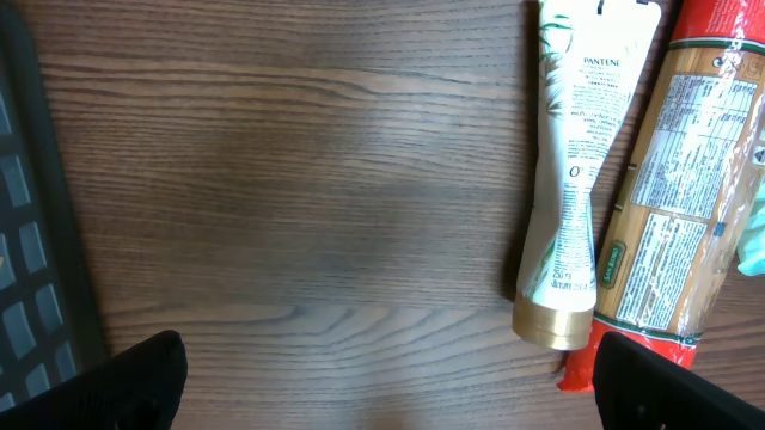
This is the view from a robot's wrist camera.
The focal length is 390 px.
Q: what move, relative to the hand itself, reaches the white Pantene tube
Answer in cm. Round it.
A: right 12, then up 7, then forward 17
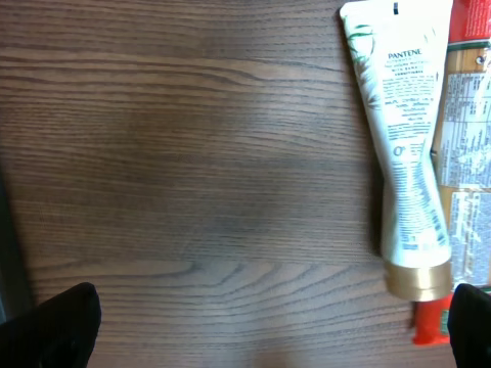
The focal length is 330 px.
Q: what move, relative to the hand itself, reaches the white Pantene tube
Answer in cm. Round it.
A: right 9, then up 7, then forward 17
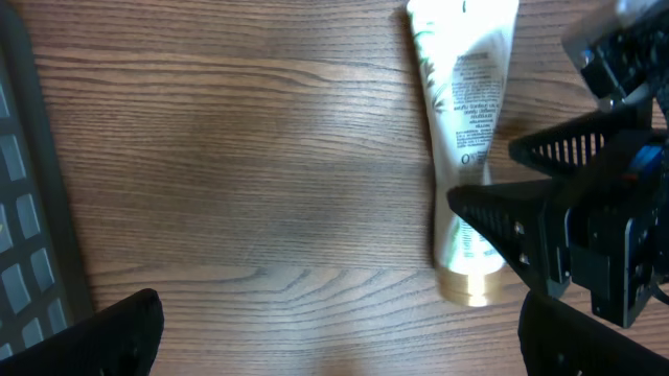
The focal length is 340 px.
Q: what move, relative to the hand itself, reaches the tube
Answer in cm. Round it.
A: right 8, then up 7, then forward 17
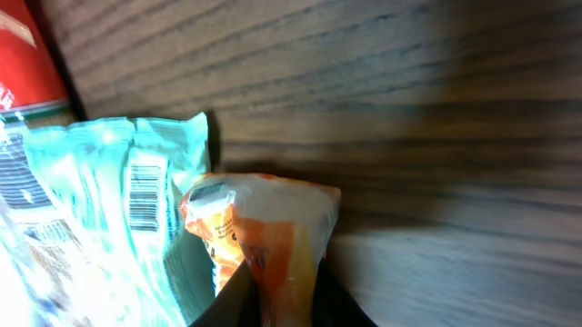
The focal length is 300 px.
Q: what move, relative to the hand itself, reaches the printed barcode near [146, 189]
Answer in cm. Round it.
A: left 5, then up 2, then forward 2
